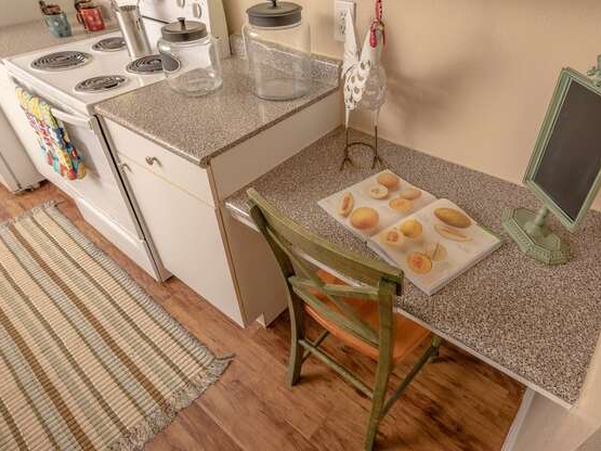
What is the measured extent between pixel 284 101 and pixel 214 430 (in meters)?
1.14

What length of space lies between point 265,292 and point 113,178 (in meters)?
0.72

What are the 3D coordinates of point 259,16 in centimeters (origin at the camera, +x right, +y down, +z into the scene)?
(-12, -60, 116)

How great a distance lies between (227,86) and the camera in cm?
144

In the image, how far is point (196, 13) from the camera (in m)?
1.49

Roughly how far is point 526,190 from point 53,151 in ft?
5.84

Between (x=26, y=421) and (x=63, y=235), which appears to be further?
(x=63, y=235)

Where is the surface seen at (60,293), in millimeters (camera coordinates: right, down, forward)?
(-1108, 312, 1895)

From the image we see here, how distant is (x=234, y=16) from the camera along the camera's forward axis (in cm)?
154

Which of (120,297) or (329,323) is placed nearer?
(329,323)

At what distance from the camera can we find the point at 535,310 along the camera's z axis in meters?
0.80

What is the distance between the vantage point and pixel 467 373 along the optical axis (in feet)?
4.84

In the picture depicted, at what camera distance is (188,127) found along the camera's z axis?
3.98 ft

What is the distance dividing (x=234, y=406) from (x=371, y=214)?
898 mm

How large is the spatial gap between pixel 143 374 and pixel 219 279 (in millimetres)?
494

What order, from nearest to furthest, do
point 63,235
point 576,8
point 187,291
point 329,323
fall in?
point 576,8 → point 329,323 → point 187,291 → point 63,235

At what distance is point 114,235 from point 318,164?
120 centimetres

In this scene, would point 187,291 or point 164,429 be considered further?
point 187,291

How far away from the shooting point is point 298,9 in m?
1.18

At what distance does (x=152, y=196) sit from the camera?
1454mm

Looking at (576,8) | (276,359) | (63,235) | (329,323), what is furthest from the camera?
(63,235)

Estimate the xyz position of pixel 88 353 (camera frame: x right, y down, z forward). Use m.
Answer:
(-0.85, 0.51, 1.64)

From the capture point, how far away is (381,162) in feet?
4.19
